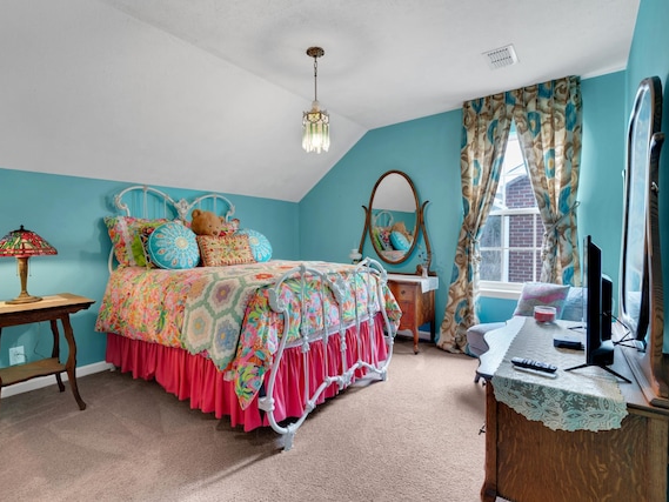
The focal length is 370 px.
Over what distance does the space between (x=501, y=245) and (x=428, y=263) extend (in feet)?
2.47

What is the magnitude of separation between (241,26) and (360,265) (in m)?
1.85

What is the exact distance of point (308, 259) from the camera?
5.16m

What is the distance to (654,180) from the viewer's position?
4.00 ft

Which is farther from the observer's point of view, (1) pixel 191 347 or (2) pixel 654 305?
(1) pixel 191 347

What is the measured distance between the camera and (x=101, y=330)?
295cm

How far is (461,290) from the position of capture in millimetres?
3746

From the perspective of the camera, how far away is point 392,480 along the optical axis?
176 cm

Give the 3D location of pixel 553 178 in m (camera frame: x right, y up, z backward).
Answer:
(1.91, 0.64, -3.29)

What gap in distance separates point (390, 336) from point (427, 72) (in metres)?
2.19

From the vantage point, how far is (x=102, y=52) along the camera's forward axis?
92.0 inches

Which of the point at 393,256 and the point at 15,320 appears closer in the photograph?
the point at 15,320

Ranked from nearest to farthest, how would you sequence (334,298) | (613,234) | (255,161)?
1. (334,298)
2. (613,234)
3. (255,161)

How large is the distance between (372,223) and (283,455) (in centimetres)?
304

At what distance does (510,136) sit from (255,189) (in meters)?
2.83

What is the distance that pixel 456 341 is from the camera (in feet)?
12.1

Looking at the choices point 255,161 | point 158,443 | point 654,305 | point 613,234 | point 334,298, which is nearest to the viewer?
point 654,305

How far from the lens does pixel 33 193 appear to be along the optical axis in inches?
107

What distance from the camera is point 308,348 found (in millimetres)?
2265

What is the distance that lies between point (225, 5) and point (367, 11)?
836 millimetres

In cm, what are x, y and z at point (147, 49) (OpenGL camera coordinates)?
(-128, 137, -245)

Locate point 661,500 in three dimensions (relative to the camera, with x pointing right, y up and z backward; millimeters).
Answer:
(966, -739, -1125)

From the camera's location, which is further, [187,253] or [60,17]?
[187,253]
